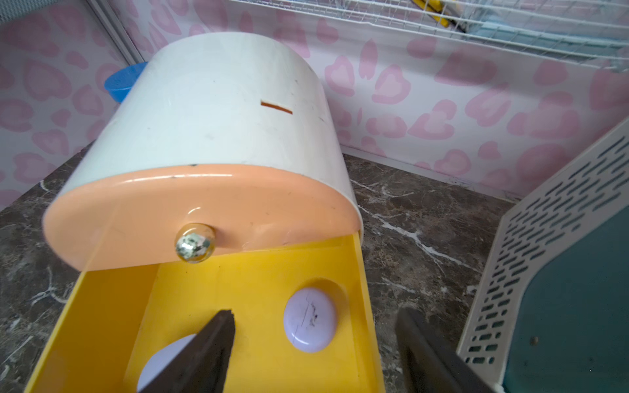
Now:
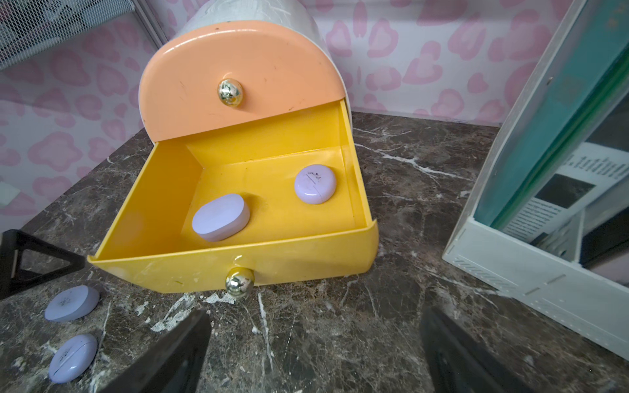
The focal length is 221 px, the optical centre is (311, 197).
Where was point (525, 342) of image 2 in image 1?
out of view
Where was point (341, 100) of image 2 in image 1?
[354, 233]
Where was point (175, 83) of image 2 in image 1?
[105, 228]
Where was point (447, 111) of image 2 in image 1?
[451, 170]
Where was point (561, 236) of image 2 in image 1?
out of view
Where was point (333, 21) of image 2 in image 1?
[335, 55]
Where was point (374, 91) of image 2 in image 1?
[375, 135]
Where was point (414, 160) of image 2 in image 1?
[416, 235]
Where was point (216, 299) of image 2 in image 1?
out of view
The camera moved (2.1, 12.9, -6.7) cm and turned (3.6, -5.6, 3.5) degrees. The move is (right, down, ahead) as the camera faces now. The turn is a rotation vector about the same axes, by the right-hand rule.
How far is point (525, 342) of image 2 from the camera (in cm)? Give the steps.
Same point in image 1: out of view, so can't triangulate
Depth by eye: about 23.1 cm
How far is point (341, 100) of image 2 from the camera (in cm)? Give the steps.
Same point in image 1: (354, 233)
Lens distortion: small, but non-square pixels can throw off triangulation
Depth by eye: about 23.4 cm
